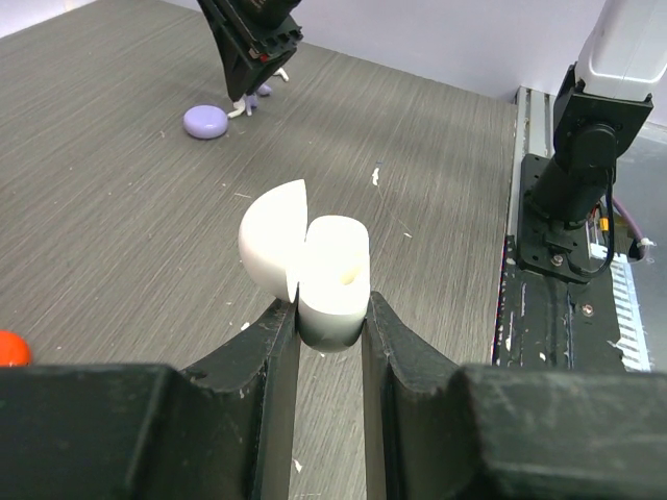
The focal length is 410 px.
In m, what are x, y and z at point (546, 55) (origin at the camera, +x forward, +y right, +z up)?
(0.621, 0.328, 0.301)

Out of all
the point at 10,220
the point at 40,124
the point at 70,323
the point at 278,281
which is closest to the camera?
the point at 278,281

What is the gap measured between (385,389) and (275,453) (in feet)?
0.096

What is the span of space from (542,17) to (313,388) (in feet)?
2.028

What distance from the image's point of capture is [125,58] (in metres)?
0.560

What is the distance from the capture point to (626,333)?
358 millimetres

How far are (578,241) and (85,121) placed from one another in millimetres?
554

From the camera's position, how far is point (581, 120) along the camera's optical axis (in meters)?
0.351

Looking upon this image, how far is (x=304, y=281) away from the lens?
115mm

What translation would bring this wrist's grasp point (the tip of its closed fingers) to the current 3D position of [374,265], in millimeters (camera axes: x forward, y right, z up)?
(226, 40, 4)

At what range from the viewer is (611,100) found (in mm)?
334

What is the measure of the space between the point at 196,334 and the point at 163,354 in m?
0.027

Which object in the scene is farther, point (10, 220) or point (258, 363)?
point (10, 220)

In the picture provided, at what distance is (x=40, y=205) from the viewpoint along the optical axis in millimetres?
370

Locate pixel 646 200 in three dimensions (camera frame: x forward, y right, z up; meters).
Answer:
(0.499, 0.387, 0.063)

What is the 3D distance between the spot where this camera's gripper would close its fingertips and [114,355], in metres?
0.216

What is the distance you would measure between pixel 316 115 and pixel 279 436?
489mm

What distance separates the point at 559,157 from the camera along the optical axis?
39.3cm

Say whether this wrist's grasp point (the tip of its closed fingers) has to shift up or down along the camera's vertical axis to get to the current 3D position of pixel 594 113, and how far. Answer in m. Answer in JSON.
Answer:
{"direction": "up", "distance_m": 0.135}

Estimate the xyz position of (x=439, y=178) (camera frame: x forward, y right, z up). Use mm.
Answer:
(474, 123, 85)

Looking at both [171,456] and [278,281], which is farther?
[278,281]

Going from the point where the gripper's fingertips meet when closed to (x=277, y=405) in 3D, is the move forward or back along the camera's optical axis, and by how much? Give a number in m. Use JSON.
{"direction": "back", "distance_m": 0.063}

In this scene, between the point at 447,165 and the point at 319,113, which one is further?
the point at 319,113

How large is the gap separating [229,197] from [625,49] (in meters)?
0.359

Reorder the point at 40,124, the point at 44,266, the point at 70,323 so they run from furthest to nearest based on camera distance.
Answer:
the point at 40,124 → the point at 44,266 → the point at 70,323

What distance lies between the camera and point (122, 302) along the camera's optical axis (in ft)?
1.041

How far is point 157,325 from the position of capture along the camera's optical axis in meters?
0.309
